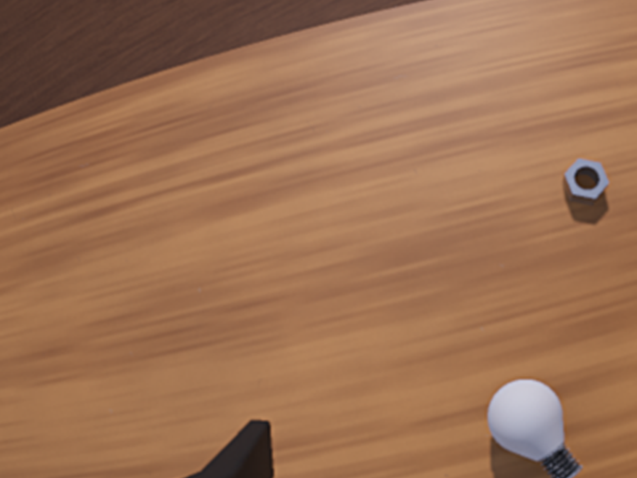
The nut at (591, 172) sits 24.9 centimeters from the camera.
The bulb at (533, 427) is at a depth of 20.4 centimeters.
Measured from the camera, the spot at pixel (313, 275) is 26.6 centimeters away.
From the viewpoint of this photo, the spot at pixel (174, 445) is 25.7 centimeters away.
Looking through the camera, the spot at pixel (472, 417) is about 23.4 centimeters away.
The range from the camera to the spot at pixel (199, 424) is 25.7 centimeters.
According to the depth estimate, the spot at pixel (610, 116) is 25.9 centimeters from the camera.
